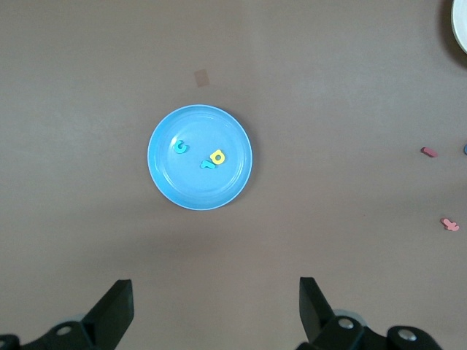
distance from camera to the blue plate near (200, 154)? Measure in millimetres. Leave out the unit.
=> 545
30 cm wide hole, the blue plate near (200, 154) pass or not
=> yes
